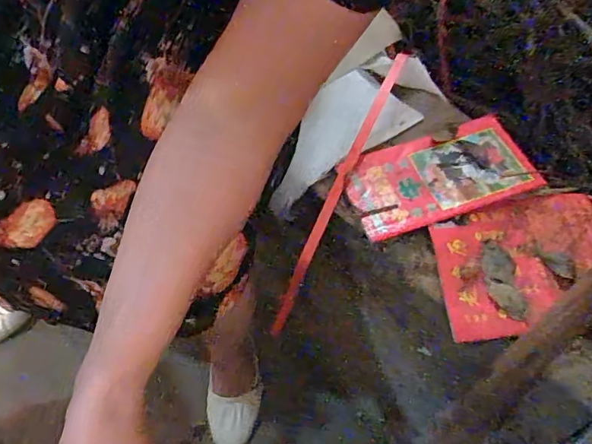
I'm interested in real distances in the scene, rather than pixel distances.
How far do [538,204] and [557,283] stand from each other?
0.086m

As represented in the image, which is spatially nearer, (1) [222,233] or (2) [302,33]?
(2) [302,33]

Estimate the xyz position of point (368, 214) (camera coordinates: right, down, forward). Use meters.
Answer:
(0.066, -0.007, 0.425)

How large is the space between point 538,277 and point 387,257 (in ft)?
0.406

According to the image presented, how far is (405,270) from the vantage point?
41.0 cm

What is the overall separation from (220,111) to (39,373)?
77.8 cm

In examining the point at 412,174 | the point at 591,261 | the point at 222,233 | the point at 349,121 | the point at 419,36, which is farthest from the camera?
the point at 419,36

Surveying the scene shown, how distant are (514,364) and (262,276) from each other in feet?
0.804

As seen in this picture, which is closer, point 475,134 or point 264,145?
point 264,145

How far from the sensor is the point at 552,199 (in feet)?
1.411

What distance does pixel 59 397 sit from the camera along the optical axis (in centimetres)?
86.6

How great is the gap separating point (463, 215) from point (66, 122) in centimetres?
38.5

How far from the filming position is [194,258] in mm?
327

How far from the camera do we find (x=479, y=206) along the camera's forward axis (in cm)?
41.8

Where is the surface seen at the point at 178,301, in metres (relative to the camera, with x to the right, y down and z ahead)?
(-0.079, 0.053, 0.320)

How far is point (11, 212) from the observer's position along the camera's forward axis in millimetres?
435

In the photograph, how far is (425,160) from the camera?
1.472 feet

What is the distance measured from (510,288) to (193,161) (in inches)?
10.76

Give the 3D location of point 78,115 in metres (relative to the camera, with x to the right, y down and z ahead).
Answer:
(-0.210, -0.103, 0.464)

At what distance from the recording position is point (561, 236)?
0.407 meters

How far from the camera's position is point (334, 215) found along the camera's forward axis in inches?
17.25

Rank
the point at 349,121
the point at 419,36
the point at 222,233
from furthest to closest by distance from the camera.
the point at 419,36, the point at 349,121, the point at 222,233
